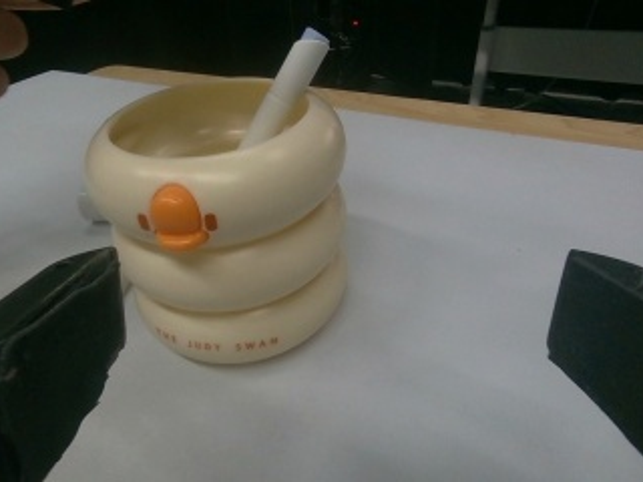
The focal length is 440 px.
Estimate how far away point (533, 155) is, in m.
0.32
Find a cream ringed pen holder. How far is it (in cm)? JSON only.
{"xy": [224, 215], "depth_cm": 13.9}
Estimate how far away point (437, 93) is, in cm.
174.5
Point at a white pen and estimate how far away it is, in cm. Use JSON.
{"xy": [302, 65], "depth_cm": 16.7}
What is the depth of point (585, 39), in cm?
135.6
